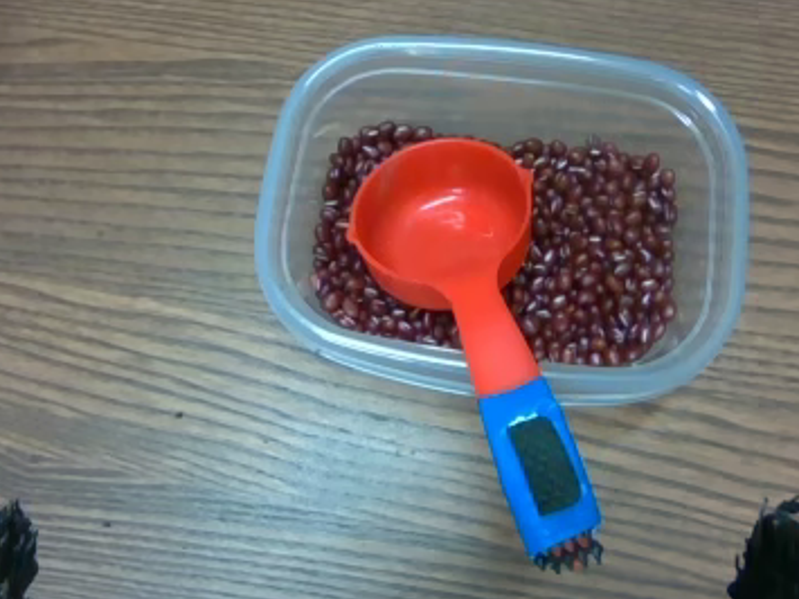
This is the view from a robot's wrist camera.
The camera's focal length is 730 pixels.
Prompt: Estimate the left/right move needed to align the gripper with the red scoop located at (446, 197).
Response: The left/right gap between the gripper fingers and the red scoop located at (446, 197) measures 2.0 centimeters right.

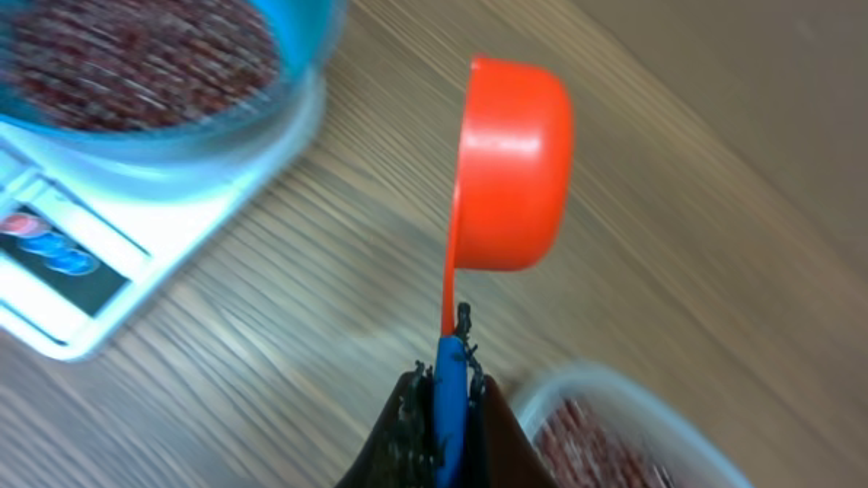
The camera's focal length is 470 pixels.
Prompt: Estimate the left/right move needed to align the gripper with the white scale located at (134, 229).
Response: The left/right gap between the gripper fingers and the white scale located at (134, 229) measures 16.9 centimeters left.

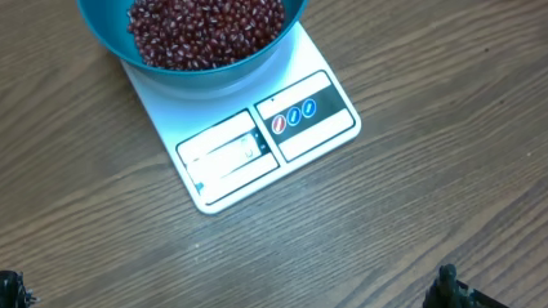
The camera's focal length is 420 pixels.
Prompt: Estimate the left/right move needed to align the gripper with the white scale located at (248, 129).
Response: The left/right gap between the gripper fingers and the white scale located at (248, 129) measures 1.5 centimeters right.

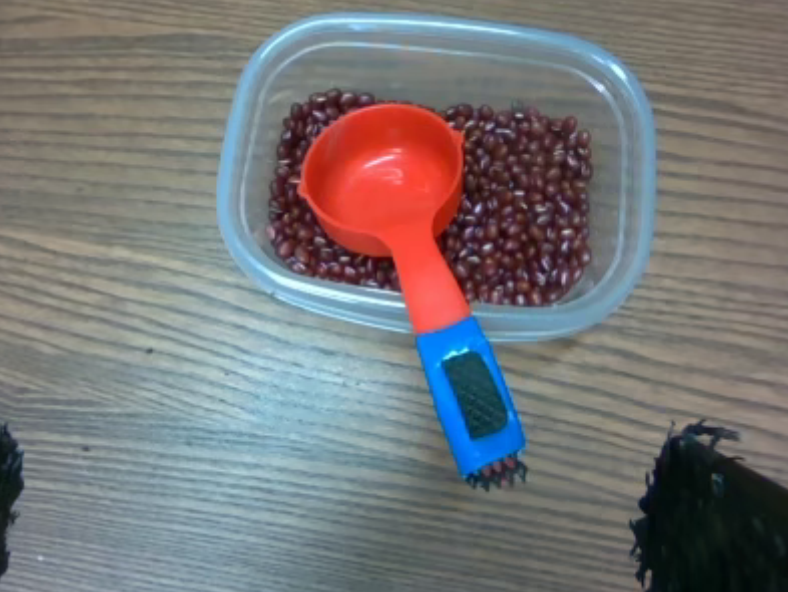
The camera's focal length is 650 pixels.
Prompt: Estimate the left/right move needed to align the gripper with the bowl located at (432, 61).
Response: The left/right gap between the gripper fingers and the bowl located at (432, 61) measures 3.7 centimeters right.

